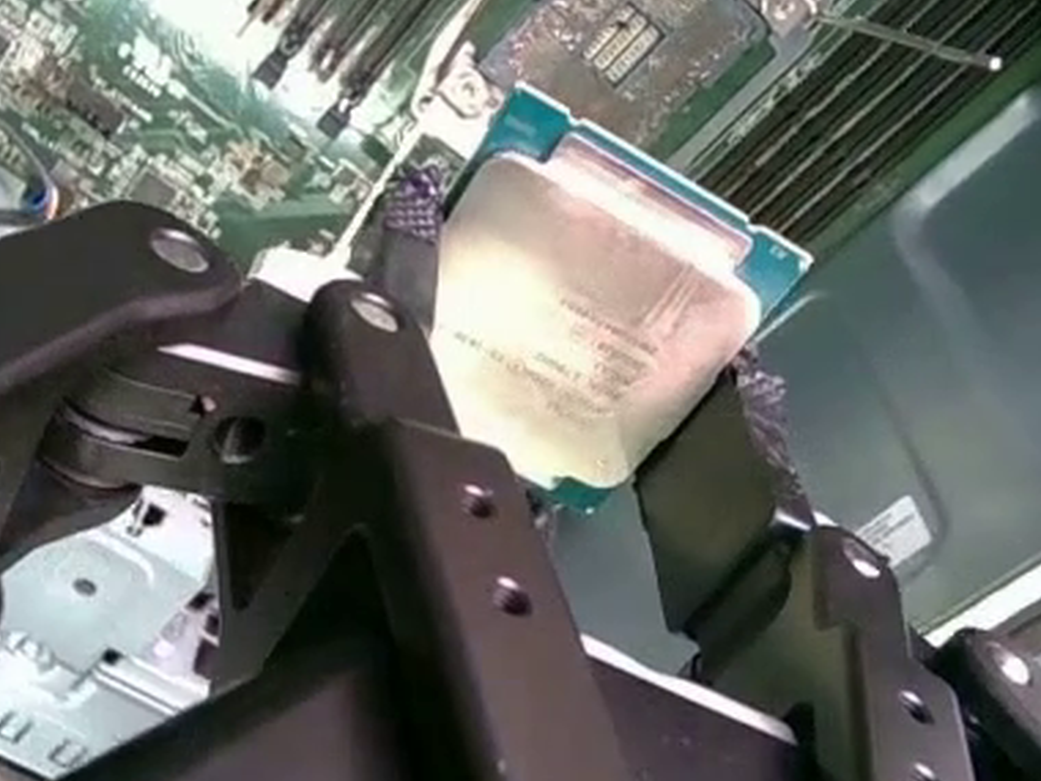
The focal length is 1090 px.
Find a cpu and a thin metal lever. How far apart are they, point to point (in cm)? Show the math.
Cpu: pixel (590, 319), depth: about 14.2 cm
Thin metal lever: pixel (916, 39), depth: about 28.5 cm
Difference in the image plane: about 13.2 cm
Depth difference = 28.5 - 14.2 = 14.3 cm
Distance = sqrt(difference in the image plane^2 + depth difference^2) = sqrt(13.2^2 + 14.3^2) = 19.5 cm
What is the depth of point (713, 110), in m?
0.298
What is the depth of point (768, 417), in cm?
14.4
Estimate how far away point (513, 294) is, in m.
0.141
